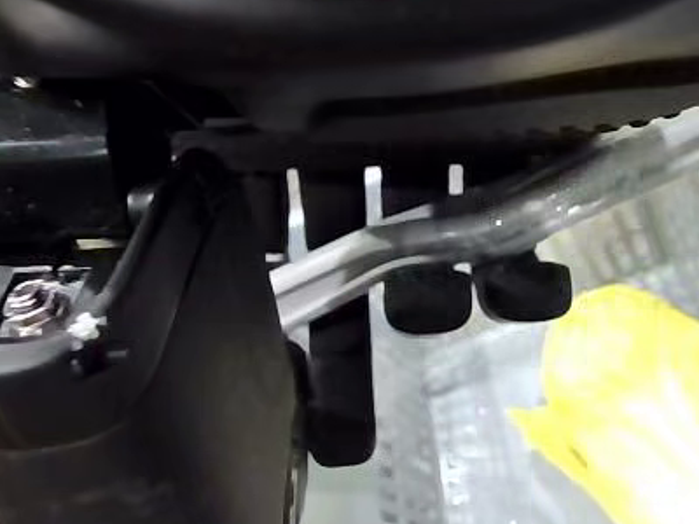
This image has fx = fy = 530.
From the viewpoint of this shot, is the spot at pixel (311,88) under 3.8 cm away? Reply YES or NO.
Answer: NO
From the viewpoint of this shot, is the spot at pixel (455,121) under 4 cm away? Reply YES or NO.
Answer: NO
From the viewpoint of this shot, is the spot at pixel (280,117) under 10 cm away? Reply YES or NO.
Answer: YES
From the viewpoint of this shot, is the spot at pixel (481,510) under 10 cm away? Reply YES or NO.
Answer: NO
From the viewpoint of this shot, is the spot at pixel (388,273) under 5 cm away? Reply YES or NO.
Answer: NO
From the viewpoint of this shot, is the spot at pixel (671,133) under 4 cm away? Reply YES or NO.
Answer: NO
